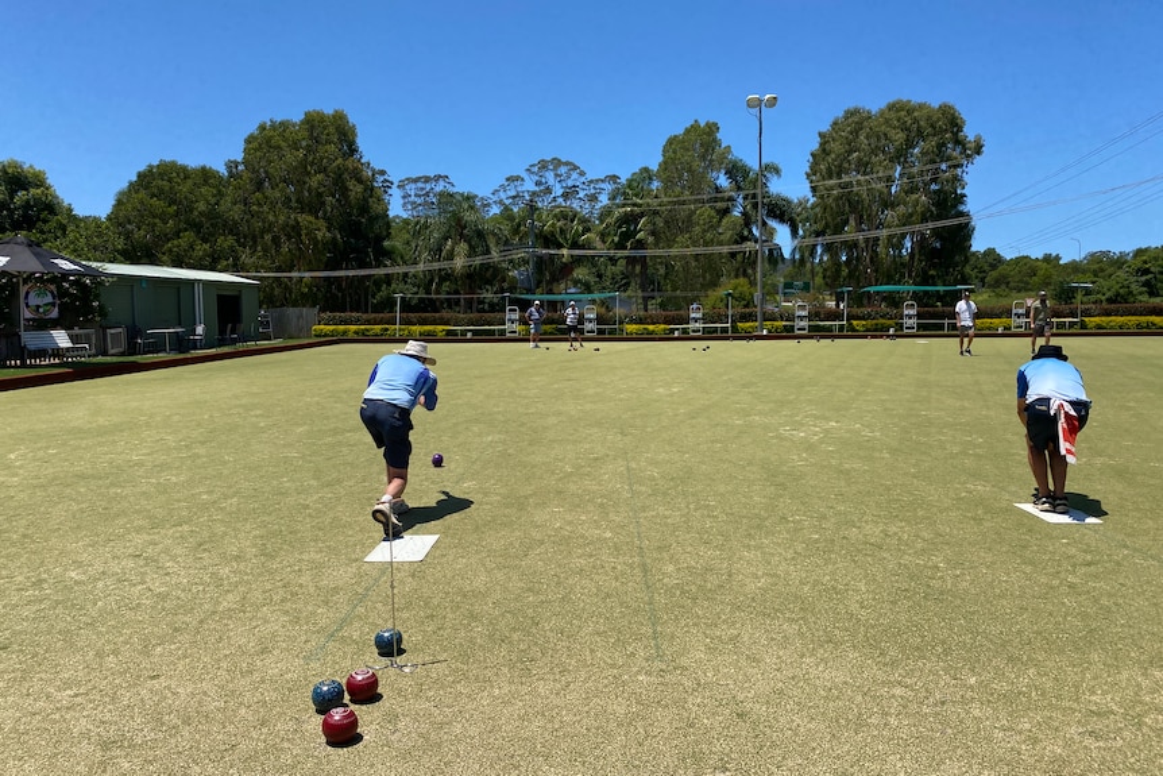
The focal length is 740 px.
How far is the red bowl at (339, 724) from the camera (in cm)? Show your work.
Endpoints: (339, 707), (339, 746)
True size ≈ 14.3 cm
Apparent size = 746 − 707 = 39 px
Depth = focal length × true size ÷ apparent size = 740 × 14.3 ÷ 39 = 271.3 cm
